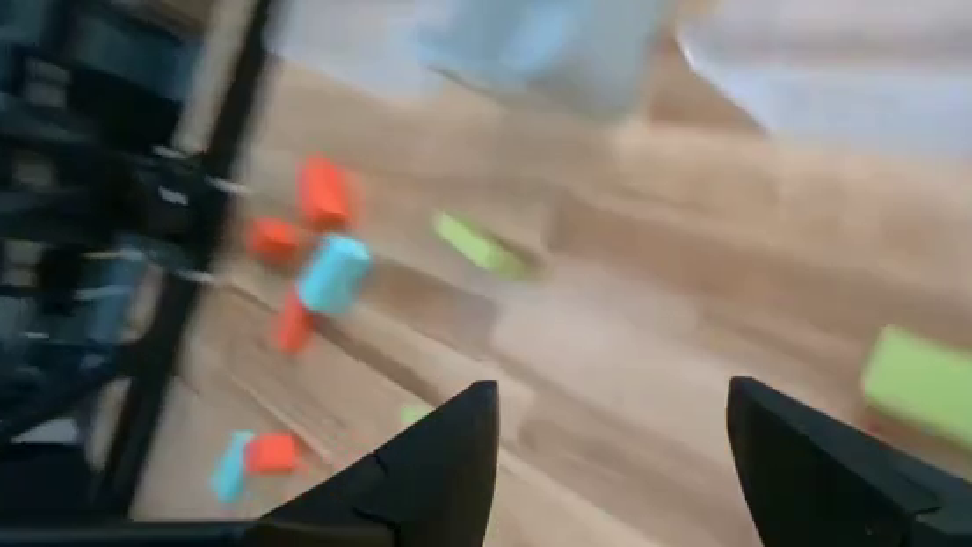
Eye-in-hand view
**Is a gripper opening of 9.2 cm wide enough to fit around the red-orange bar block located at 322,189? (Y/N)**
Y

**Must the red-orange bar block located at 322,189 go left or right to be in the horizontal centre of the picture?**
right

